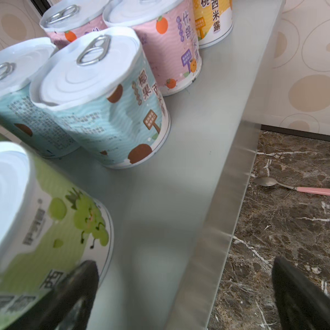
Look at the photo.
The along-axis distance from the fingertips to the pink-handled spoon at pixel column 300, row 188 works out to 30.7 cm.
In this image, the pink-handled spoon at pixel column 300, row 188 sits on the gripper's right.
